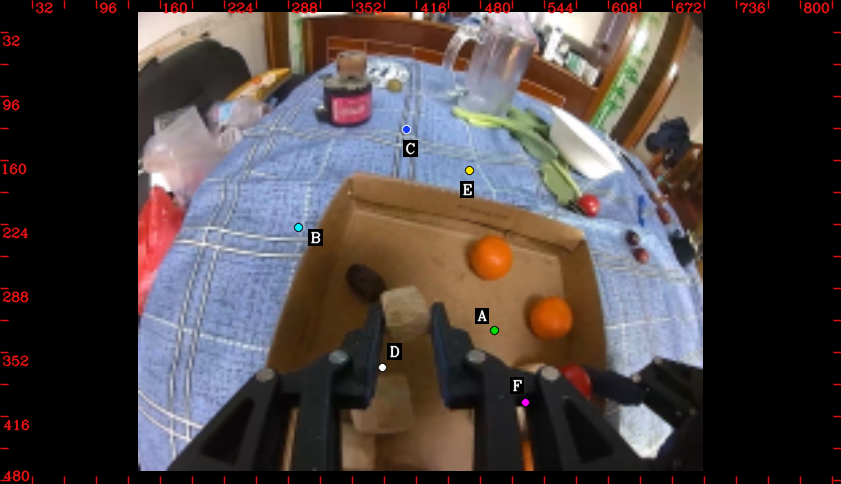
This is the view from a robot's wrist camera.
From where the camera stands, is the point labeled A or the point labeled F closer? the point labeled F
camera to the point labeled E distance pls 24.7 cm
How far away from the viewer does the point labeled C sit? 26.9 cm
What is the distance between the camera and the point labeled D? 13.2 cm
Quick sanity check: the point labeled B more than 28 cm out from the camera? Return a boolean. false
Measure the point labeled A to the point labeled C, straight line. 23.6 cm
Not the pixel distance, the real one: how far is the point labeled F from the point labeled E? 22.5 cm
